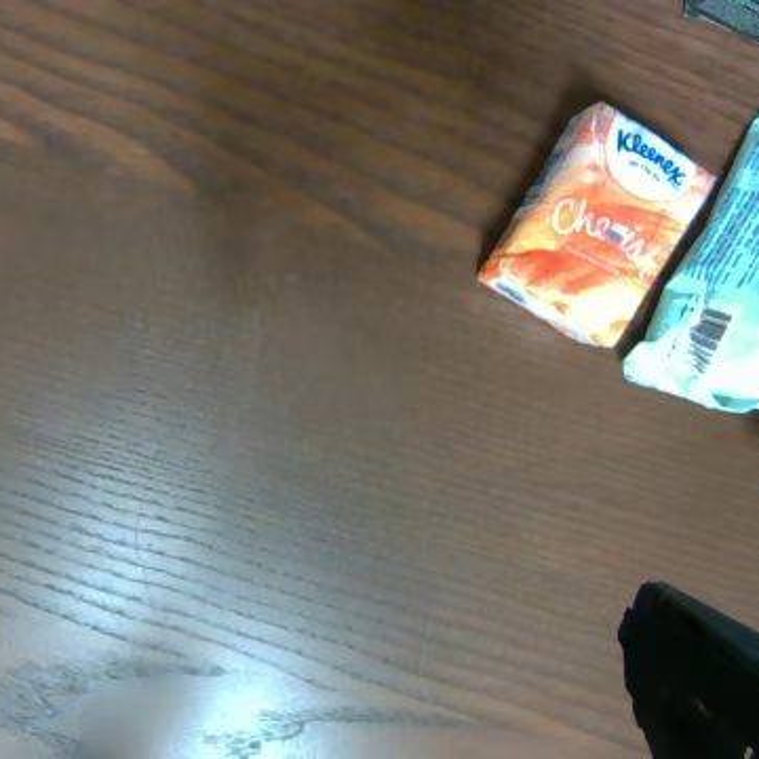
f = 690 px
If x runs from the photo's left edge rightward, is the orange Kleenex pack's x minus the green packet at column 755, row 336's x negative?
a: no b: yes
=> b: yes
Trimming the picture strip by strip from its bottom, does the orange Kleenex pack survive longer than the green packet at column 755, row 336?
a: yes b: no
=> a: yes
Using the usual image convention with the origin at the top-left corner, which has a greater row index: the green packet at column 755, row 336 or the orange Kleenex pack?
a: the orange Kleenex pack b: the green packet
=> b: the green packet
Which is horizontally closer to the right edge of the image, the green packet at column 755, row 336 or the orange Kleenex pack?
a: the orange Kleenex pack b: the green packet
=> b: the green packet
